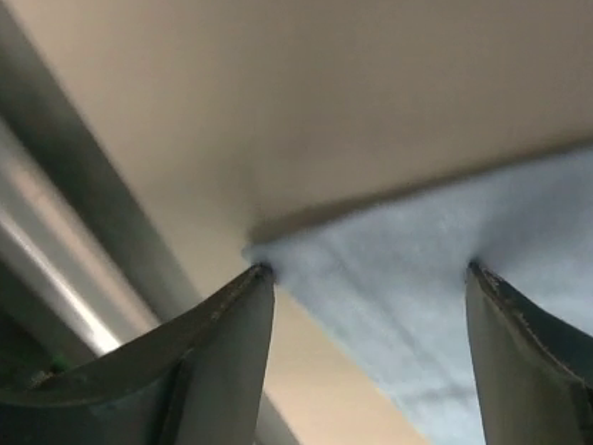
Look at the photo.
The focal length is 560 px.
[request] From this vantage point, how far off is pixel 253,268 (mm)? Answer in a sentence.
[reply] The depth of pixel 253,268 is 147 mm.
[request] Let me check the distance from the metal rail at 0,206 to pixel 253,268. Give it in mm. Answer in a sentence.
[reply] The metal rail at 0,206 and pixel 253,268 are 71 mm apart.
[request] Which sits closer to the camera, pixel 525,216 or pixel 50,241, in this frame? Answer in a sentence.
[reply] In the comparison between pixel 525,216 and pixel 50,241, the closer to the camera is pixel 525,216.
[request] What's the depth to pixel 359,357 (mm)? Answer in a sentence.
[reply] The z-distance from the camera to pixel 359,357 is 187 mm.
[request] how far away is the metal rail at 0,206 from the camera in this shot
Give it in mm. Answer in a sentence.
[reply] The image puts the metal rail at 0,206 at a depth of 158 mm.
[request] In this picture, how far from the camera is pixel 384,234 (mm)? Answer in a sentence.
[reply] In camera coordinates, pixel 384,234 has a depth of 144 mm.
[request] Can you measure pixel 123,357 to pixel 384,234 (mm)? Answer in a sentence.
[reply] The vector from pixel 123,357 to pixel 384,234 has a length of 75 mm.
